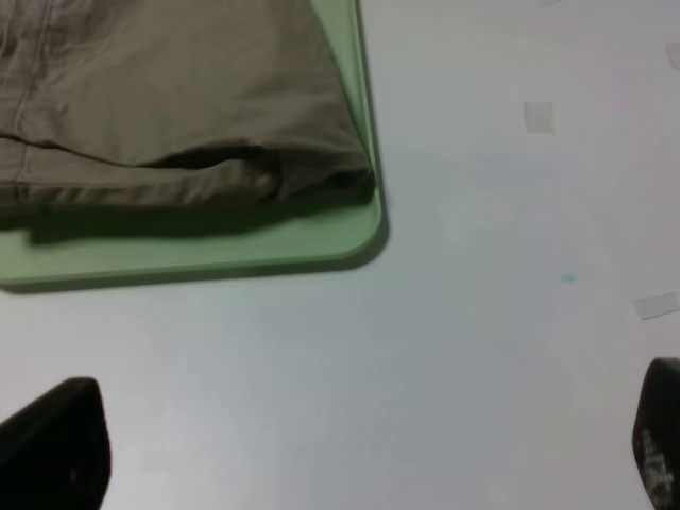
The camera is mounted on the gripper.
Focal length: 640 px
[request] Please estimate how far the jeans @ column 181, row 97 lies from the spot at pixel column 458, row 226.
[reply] About 19.7 cm
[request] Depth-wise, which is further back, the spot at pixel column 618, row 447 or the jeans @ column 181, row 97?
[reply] The jeans @ column 181, row 97
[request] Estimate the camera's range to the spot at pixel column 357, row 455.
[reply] About 34.3 cm
